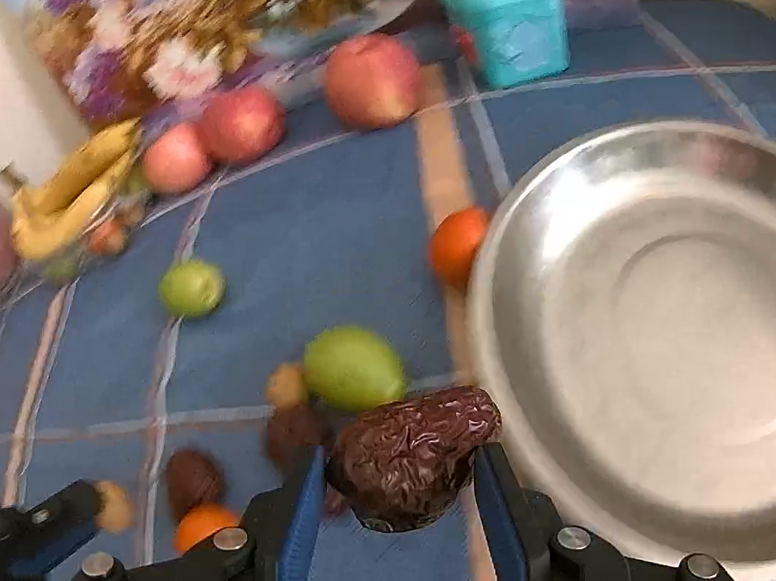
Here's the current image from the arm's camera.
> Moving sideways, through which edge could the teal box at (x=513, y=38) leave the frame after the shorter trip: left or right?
right
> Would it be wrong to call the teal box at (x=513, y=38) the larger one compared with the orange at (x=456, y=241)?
no
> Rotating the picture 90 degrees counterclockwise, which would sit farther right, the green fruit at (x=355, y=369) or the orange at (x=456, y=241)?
the green fruit
